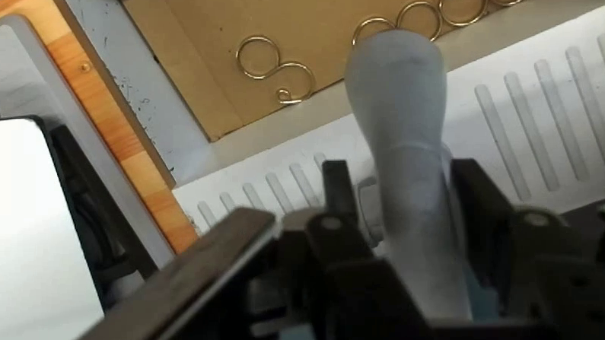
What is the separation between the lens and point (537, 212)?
13.0cm

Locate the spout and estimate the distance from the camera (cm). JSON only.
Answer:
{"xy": [403, 90], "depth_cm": 19.0}

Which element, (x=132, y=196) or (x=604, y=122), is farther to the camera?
(x=132, y=196)

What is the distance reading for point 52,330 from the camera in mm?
430

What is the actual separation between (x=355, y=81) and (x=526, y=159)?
21.0 centimetres

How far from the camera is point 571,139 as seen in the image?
36.0cm

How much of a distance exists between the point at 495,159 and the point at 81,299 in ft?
1.015

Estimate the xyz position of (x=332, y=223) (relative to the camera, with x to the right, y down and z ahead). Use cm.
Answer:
(0.7, 1.2, 12.6)

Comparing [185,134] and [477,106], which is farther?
[185,134]

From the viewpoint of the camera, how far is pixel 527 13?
388mm

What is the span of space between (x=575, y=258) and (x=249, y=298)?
65mm

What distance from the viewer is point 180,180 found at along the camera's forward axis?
43.3 cm

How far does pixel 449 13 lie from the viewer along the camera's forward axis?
438mm

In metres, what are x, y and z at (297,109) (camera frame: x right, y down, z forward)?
(-0.004, -0.051, 0.461)

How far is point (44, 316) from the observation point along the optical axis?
0.424 m

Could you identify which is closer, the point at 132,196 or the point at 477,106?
the point at 477,106

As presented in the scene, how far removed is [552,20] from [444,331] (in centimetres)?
30.9

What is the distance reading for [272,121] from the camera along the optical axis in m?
0.466
